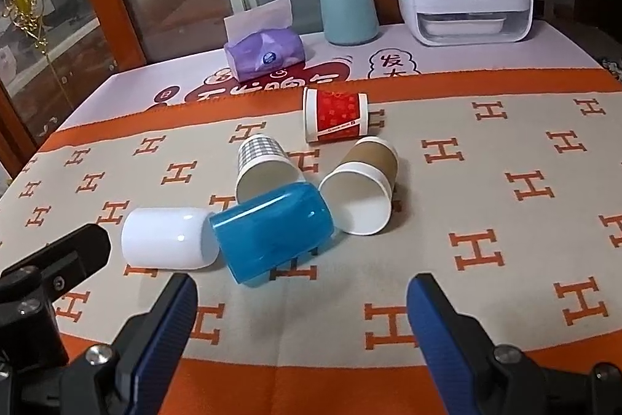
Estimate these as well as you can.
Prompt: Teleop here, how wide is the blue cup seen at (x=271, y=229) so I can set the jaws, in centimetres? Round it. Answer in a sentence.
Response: The blue cup seen at (x=271, y=229) has a width of 7 centimetres.

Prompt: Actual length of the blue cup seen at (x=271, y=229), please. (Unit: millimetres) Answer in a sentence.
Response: Measured along its longest side, the blue cup seen at (x=271, y=229) is about 102 millimetres.

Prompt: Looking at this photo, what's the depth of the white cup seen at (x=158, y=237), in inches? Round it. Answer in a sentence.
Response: The distance from the camera to the white cup seen at (x=158, y=237) is 14 inches.

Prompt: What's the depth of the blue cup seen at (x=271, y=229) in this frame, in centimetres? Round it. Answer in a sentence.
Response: The distance from the camera to the blue cup seen at (x=271, y=229) is 33 centimetres.

